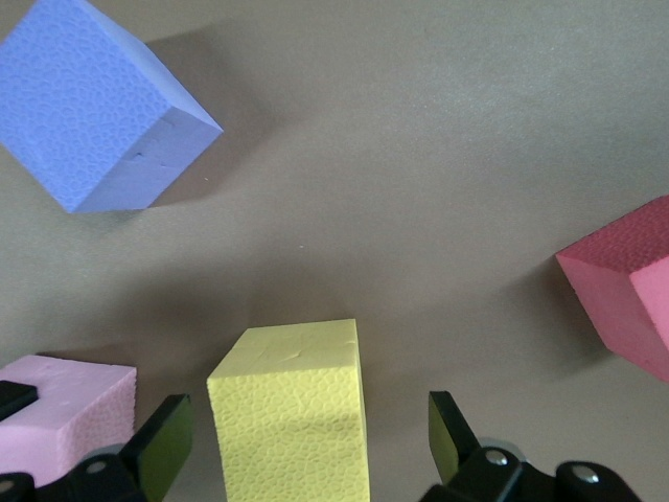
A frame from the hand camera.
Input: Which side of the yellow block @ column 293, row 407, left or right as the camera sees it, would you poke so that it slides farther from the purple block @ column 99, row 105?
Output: Left
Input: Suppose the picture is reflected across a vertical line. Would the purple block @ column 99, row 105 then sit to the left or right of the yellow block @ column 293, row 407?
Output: Right
